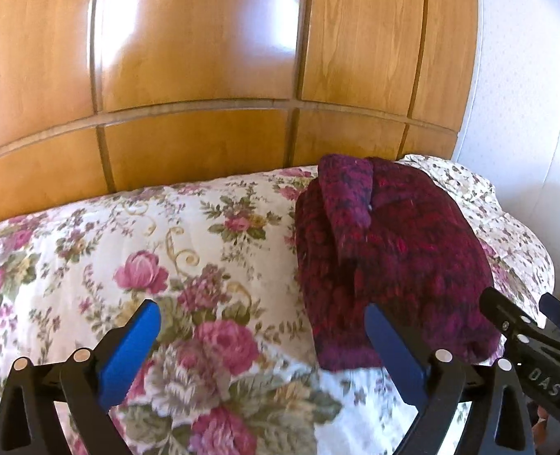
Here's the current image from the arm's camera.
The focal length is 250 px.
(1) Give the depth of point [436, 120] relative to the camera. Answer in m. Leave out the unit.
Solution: 0.727
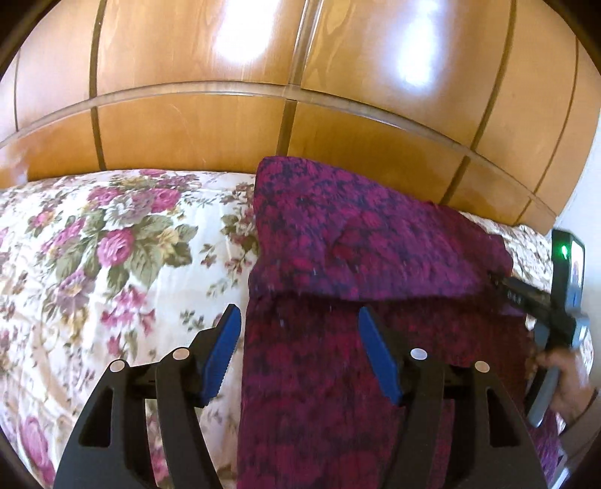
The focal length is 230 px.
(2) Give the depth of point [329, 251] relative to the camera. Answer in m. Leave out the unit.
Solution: 0.183
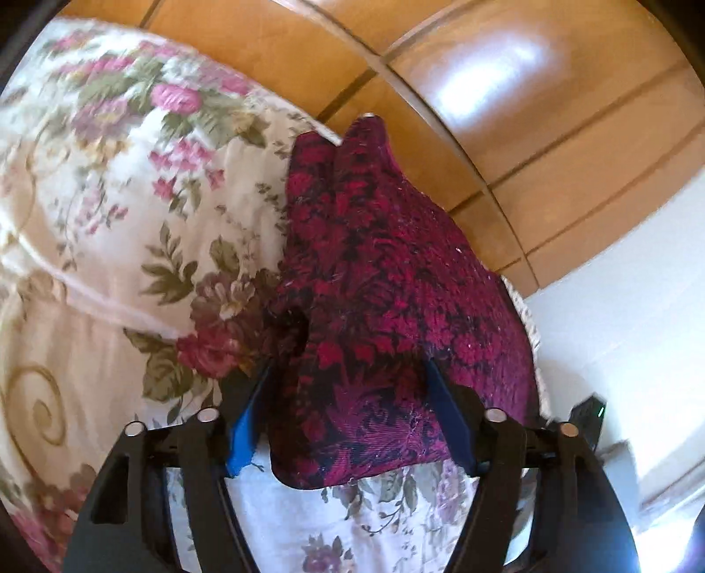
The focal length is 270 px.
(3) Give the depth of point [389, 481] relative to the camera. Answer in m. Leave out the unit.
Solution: 0.137
